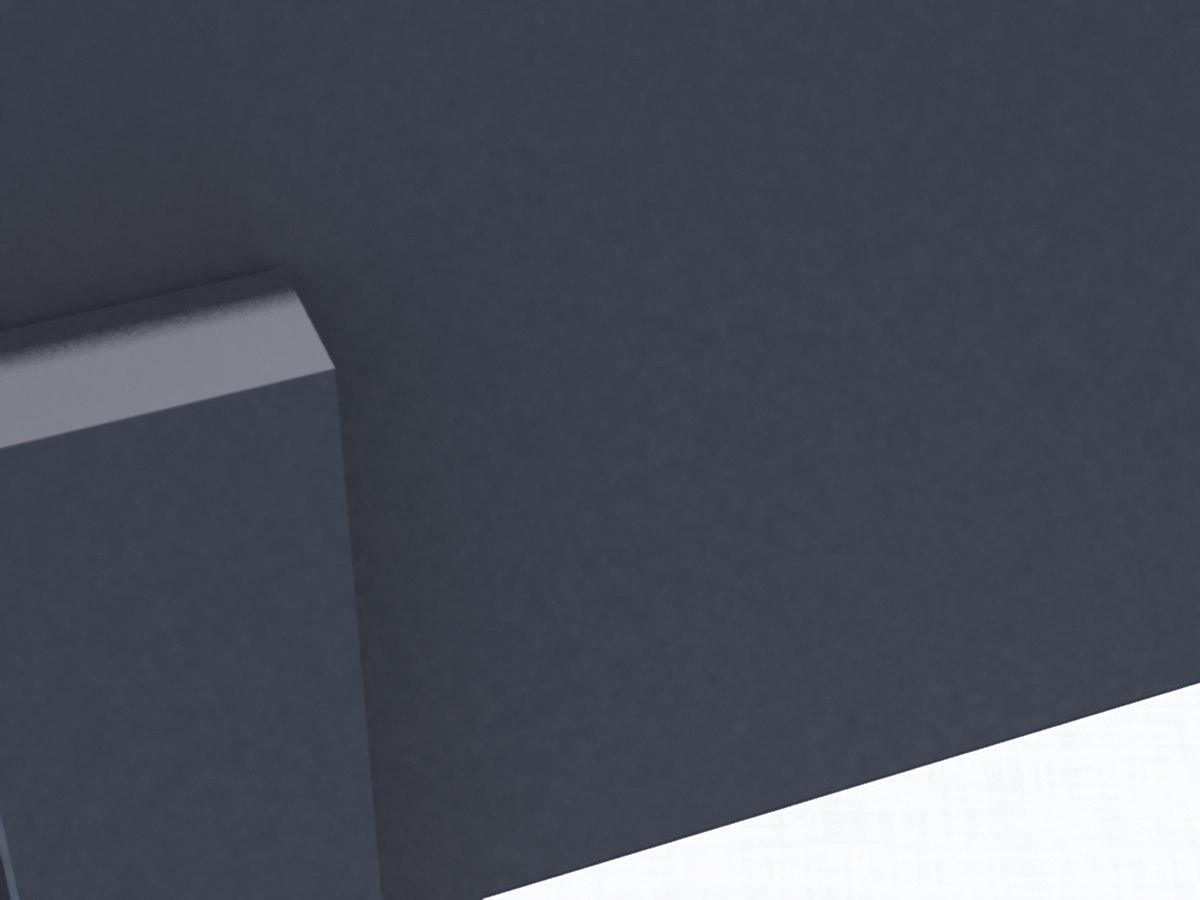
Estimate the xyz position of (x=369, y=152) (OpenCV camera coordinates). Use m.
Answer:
(-0.032, -0.041, 0.370)

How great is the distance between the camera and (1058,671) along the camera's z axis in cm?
49.7

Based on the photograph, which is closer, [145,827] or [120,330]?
[120,330]

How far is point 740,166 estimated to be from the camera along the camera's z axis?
15.58 inches

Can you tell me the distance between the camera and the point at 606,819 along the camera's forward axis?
0.474 m

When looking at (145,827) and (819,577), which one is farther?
(819,577)

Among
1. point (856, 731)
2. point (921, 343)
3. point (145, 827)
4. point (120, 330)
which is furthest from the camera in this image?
point (856, 731)

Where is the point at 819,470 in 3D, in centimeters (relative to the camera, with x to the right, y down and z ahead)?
(3.6, 0.3, 44.1)

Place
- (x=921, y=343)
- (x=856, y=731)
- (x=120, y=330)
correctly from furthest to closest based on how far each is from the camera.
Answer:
(x=856, y=731) > (x=921, y=343) > (x=120, y=330)

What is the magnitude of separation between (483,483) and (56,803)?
0.268ft

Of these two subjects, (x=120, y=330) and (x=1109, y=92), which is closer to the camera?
(x=120, y=330)

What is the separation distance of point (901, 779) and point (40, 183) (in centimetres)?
38.0

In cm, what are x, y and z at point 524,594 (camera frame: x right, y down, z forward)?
(-1.2, 2.4, 43.3)

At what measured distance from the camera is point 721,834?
66.5 cm

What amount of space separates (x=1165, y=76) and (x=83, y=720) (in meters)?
0.193

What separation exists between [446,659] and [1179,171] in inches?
5.65

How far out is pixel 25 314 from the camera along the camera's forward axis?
0.364 meters

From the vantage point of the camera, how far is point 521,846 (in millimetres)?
470

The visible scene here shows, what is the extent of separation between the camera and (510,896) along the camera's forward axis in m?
0.650

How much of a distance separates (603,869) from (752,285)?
0.915 ft

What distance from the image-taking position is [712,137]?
39.1cm

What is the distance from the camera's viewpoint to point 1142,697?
20.16 inches

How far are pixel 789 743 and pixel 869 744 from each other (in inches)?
0.70
